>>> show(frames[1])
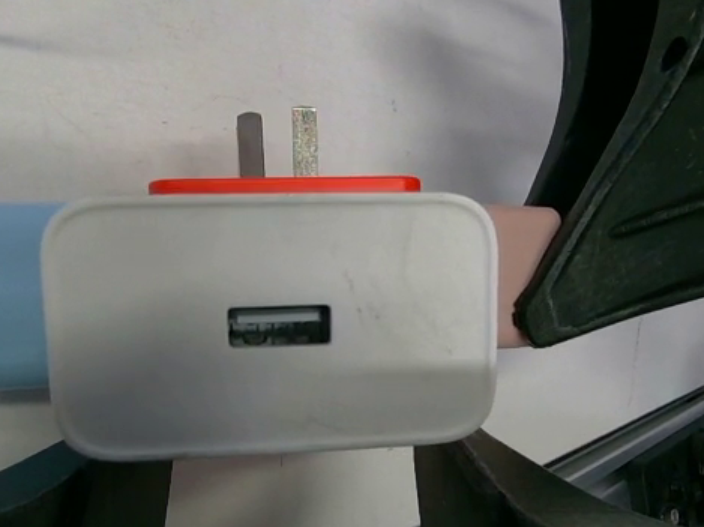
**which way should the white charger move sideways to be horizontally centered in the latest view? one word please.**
Right.

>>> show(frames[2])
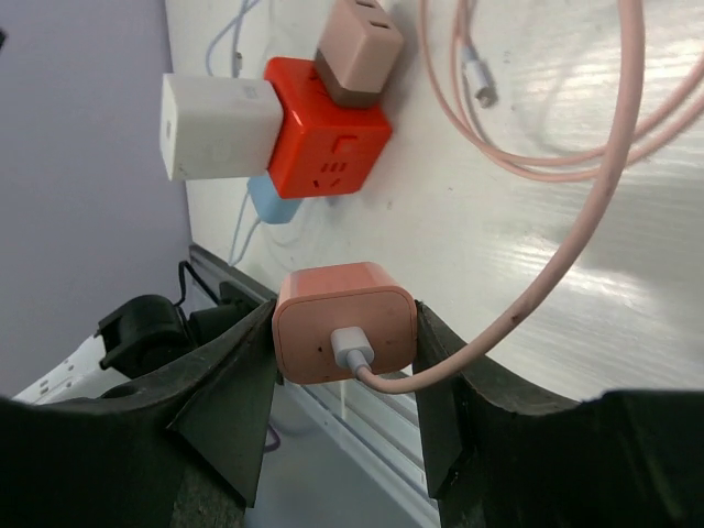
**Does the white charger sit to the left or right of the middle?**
Left.

